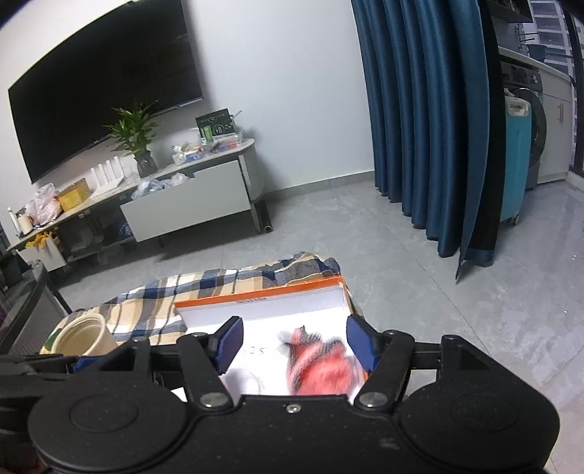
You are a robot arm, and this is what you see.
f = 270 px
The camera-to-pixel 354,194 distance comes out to 1.61 m.
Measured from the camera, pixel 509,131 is 0.71 m away.
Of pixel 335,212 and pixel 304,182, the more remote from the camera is pixel 304,182.
